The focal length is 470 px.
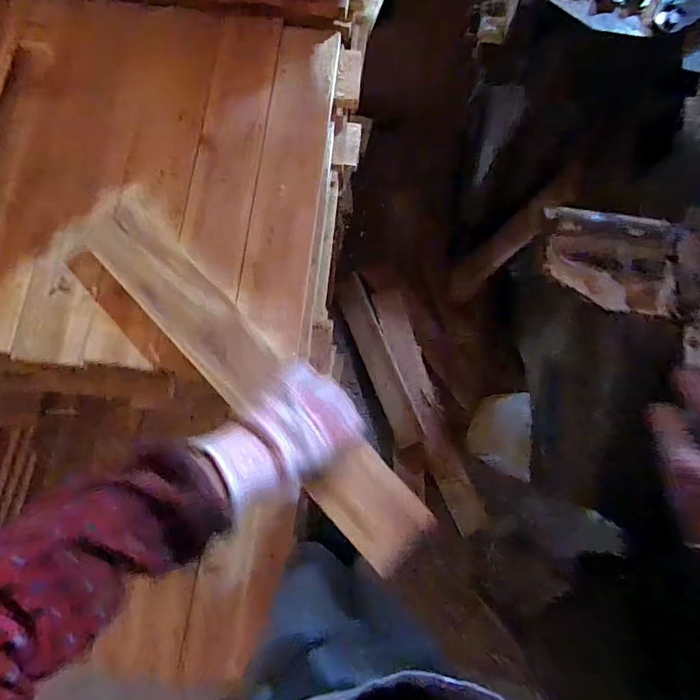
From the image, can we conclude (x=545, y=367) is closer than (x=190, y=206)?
No

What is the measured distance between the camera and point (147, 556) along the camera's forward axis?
337 millimetres

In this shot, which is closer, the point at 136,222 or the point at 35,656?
the point at 35,656

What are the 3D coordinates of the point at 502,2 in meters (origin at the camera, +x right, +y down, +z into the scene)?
(0.243, -0.554, 0.745)

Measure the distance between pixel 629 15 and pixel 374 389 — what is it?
0.942 m

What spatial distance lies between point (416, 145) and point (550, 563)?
46.50 inches

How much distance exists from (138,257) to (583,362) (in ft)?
2.285

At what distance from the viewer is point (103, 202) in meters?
0.576

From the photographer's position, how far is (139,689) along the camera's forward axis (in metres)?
0.793

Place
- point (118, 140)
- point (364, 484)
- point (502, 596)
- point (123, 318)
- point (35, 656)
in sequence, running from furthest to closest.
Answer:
point (502, 596) → point (118, 140) → point (123, 318) → point (364, 484) → point (35, 656)

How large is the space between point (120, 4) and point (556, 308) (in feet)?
2.768

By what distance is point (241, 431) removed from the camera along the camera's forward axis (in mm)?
423

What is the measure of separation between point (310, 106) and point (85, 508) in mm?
532

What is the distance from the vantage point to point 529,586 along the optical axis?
121.6cm

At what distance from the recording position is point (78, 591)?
0.305m

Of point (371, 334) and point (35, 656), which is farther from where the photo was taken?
point (371, 334)

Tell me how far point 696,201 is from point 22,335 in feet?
2.656

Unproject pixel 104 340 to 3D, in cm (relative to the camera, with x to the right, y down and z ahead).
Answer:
(-28.6, -1.1, 54.4)

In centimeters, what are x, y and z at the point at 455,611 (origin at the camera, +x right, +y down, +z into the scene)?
(28.1, 69.6, 124.1)

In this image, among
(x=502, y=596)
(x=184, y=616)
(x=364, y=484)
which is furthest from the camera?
(x=502, y=596)

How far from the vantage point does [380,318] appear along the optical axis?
4.350 ft

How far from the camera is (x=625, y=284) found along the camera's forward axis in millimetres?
534

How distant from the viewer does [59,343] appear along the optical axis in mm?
541
